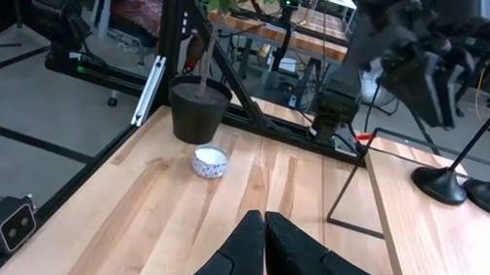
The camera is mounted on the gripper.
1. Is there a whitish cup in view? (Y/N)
Y
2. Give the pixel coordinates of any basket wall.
not found
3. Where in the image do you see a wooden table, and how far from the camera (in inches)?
(125, 234), 17 inches
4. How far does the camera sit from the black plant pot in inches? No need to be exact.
22 inches
